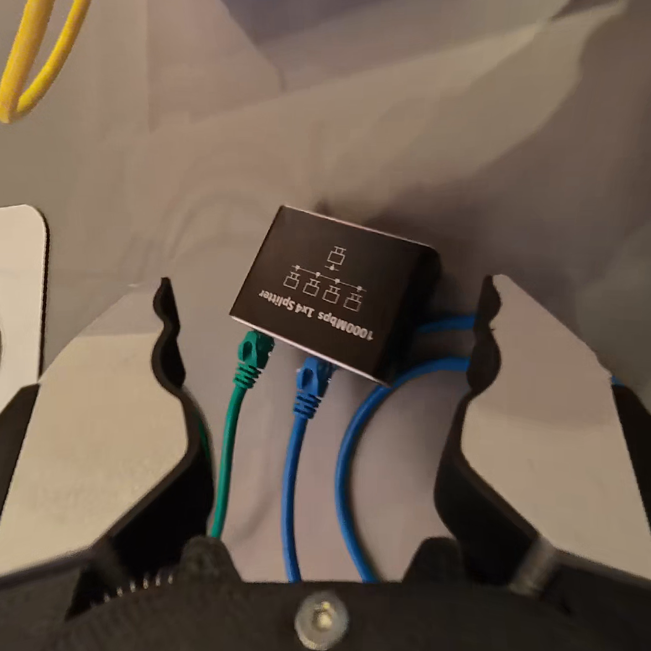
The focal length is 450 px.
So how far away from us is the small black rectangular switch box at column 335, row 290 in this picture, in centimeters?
Approximately 20.1 centimeters.
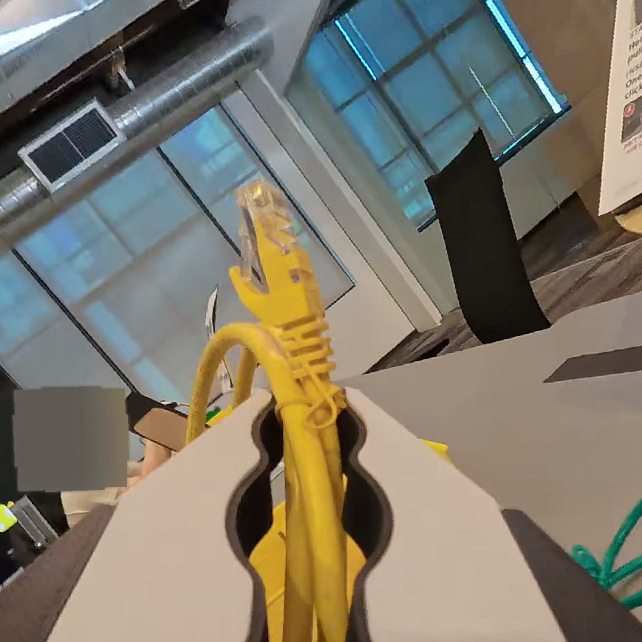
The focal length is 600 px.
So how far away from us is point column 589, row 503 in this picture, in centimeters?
Approximately 43.5 centimeters.
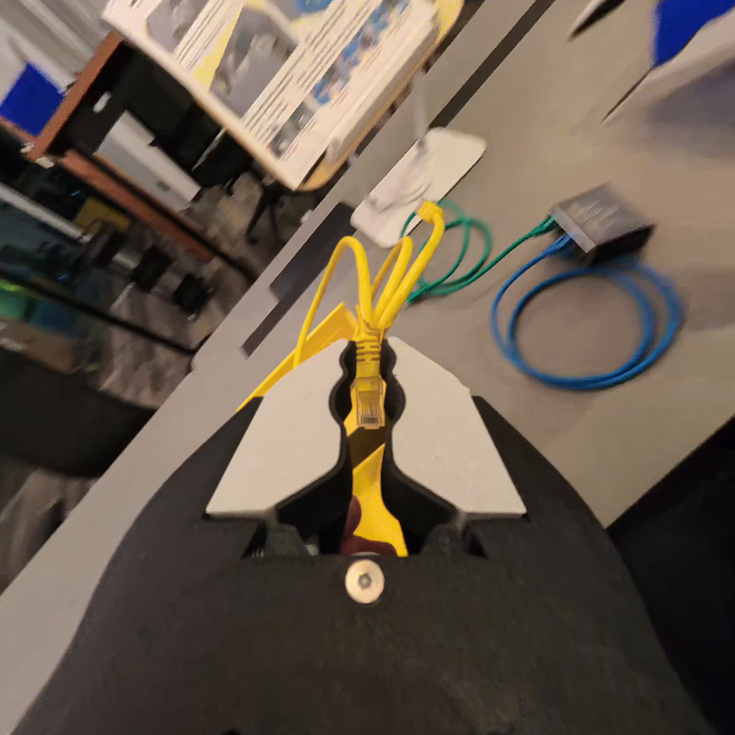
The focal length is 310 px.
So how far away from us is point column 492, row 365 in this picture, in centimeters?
Approximately 37.5 centimeters.
